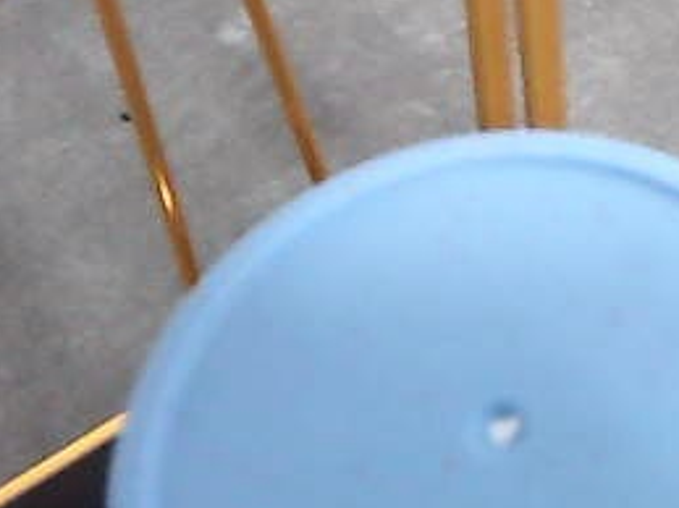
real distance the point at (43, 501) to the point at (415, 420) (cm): 3.5
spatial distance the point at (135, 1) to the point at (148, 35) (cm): 1.6
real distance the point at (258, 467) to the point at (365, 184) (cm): 2.6
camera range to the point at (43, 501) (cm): 10.5
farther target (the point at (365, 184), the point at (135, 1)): point at (135, 1)
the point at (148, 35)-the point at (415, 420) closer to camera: point at (415, 420)
